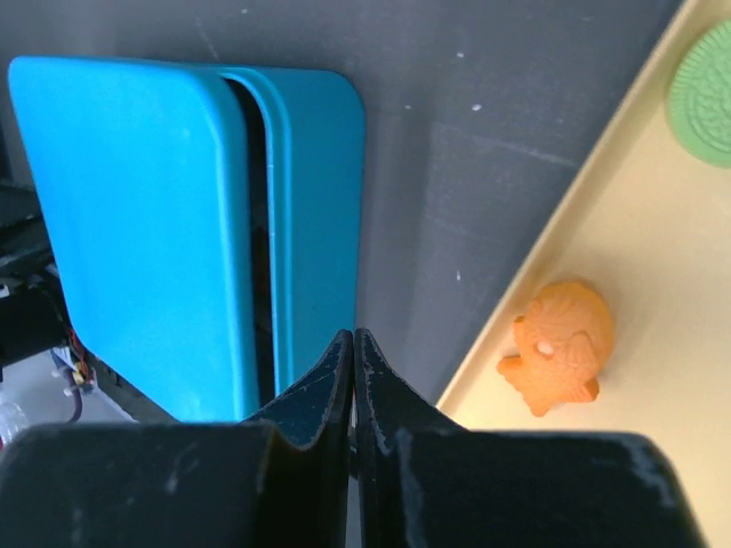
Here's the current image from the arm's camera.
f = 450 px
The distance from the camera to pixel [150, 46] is 264 mm.
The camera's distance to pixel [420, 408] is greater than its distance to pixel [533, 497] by 53 mm.
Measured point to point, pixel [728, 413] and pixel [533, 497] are 179 mm apart.
